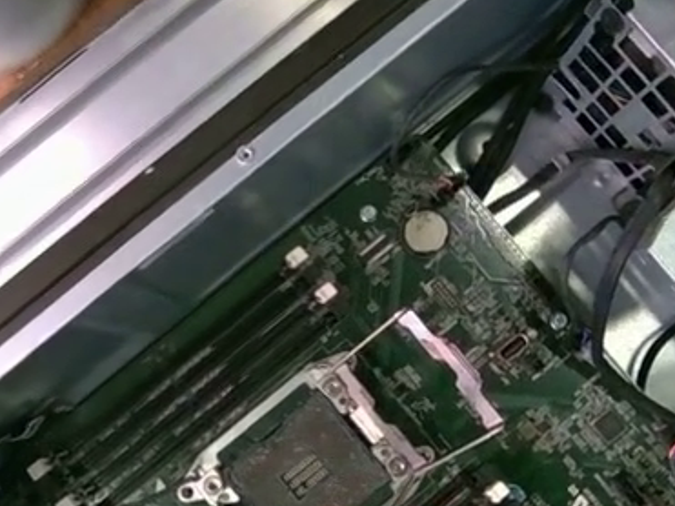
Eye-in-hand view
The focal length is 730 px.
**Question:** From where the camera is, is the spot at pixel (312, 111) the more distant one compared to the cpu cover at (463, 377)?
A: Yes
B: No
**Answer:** B: No

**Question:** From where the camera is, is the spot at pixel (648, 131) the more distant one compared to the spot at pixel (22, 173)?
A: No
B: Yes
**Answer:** A: No

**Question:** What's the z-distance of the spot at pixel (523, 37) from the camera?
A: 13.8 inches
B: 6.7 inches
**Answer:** A: 13.8 inches

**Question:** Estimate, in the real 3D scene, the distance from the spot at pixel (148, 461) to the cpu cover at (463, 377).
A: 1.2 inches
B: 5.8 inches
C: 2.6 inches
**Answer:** B: 5.8 inches

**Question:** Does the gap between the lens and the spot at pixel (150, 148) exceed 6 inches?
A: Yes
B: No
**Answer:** A: Yes

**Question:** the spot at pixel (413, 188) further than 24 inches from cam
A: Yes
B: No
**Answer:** B: No

